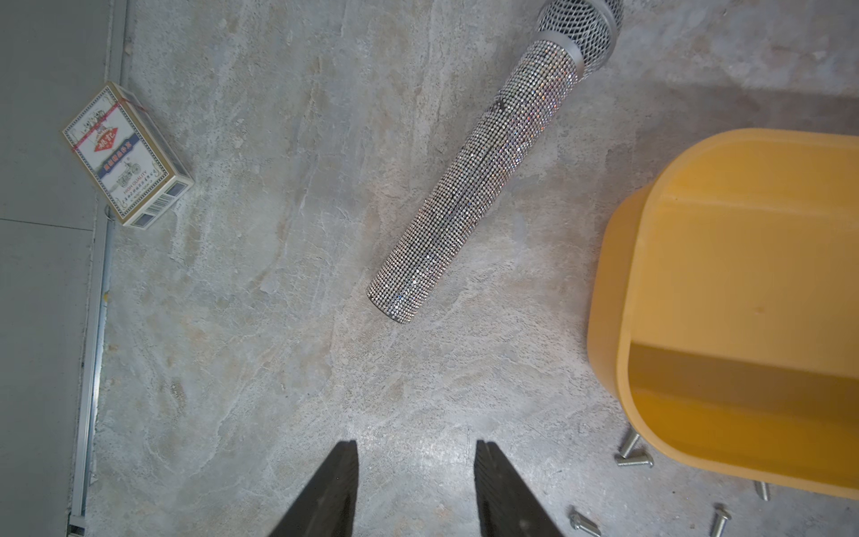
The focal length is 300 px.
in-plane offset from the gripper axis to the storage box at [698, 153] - right: 139 mm and up: 74 mm
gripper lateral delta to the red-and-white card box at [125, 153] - left: 223 mm
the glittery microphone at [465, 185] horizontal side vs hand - right
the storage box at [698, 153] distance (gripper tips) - 185 mm
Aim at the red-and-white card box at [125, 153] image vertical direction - up
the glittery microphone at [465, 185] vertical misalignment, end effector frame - up: 52 mm
